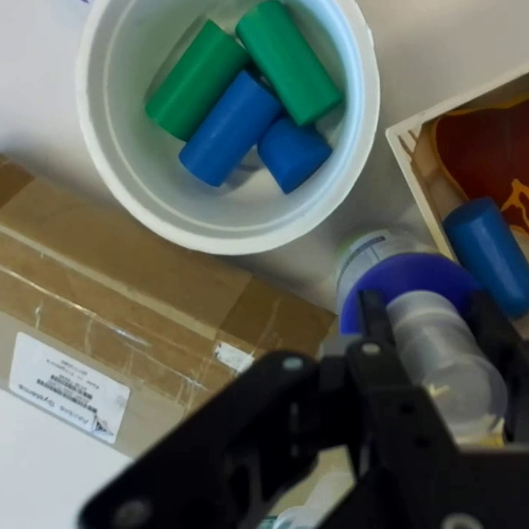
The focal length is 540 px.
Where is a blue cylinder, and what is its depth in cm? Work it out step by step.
Pixel: (240, 118)
Edges: (195, 175), (264, 87)
Size in the image = √((264 − 195)² + (175 − 87)²) = 112 px
True size ≈ 6.1 cm
Distance = focal length × true size ÷ size in the image = 540 × 6.1 ÷ 112 = 29.4 cm
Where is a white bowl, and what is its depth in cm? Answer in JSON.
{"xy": [236, 219], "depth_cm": 29.6}
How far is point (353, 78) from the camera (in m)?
0.262
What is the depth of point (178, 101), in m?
0.292
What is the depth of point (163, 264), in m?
0.301
